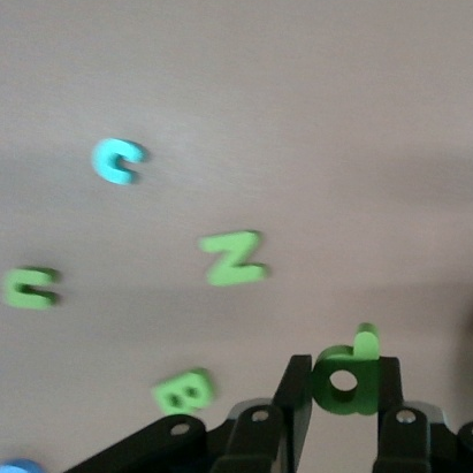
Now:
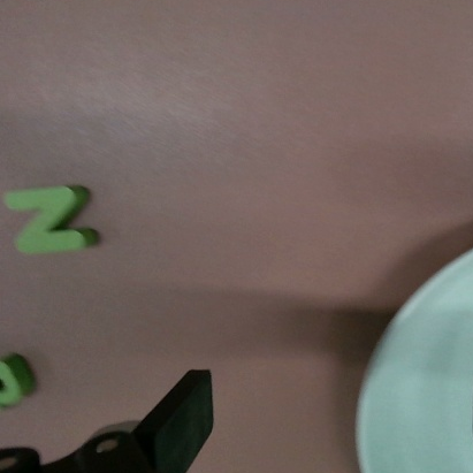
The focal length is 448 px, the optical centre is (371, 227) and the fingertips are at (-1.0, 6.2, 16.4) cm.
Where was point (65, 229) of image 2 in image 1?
[246, 264]
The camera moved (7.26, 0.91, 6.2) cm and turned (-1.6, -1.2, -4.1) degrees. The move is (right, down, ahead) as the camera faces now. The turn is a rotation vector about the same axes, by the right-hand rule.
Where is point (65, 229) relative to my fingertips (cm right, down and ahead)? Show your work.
Same point in image 1: (246, 264)
Lens distortion: small
Without the rotation = (246, 264) rotated by (1.6, 1.2, 4.1) degrees = (254, 243)
Parallax in x = 254 - 65 = 189 px
Pixels from centre = 254 - 371 = -117 px
Depth = (focal length * move right - pixels from centre * move ahead) / parallax = (448 * 7.26 - (-117) * 6.2) / 189 = (3252.48 - (-725.4)) / 189 = 3977.88 / 189 = 21.0 cm
Right of the camera ~ -14.5 cm
Down from the camera ~ 0.1 cm
Offset = (right, down, depth) - fingertips = (-14.5, 0.1, 21.0) - (-1.0, 6.2, 16.4) = (-13.5, -6.1, 4.6) cm
Between the fingers? no
